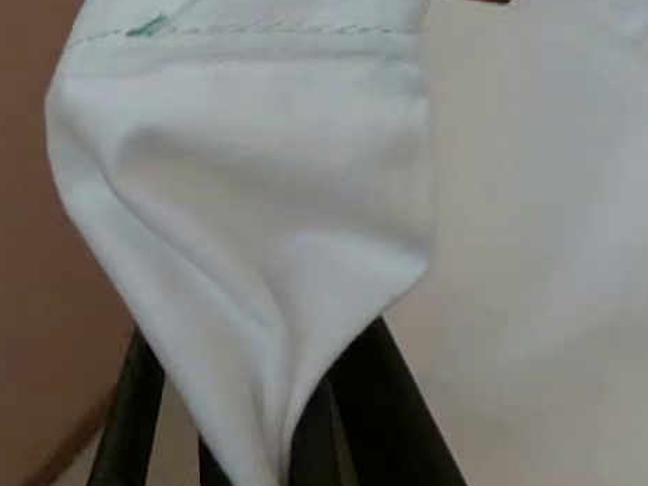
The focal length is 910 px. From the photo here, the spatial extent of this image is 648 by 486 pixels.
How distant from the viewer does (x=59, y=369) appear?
146.4 cm

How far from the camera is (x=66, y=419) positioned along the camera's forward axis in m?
1.487

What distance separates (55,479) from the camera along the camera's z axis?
4.838ft

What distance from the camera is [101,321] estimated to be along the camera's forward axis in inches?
60.22

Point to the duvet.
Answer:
(247,148)

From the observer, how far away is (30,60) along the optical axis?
4.397ft
